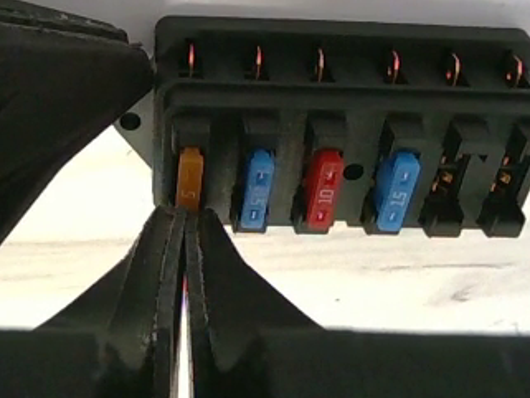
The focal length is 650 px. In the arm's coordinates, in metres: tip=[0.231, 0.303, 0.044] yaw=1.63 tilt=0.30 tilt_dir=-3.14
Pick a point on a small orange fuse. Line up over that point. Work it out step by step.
Small orange fuse: pixel (189, 167)
Going straight down, the gripper lands at: (172, 199)
Gap right in the image ~ 0.005 m
Gap up in the image ~ 0.016 m
Image right, in the arm's axes = (cos(yaw), sin(yaw)) = (cos(1.63), sin(1.63)) = (-0.059, 0.998)
Image up, in the arm's axes = (-sin(yaw), cos(yaw)) = (-0.998, -0.059)
Move = gap right * image right + gap up * image up = 0.005 * (-0.059, 0.998) + 0.016 * (-0.998, -0.059) = (-0.016, 0.004) m
New position = tip + move = (0.231, 0.303) + (-0.016, 0.004) = (0.215, 0.307) m
Distance to move = sqrt((-0.016)**2 + 0.004**2) = 0.016 m
Already lined up (within 0.02 m)? 0.016 < 0.02, so yes
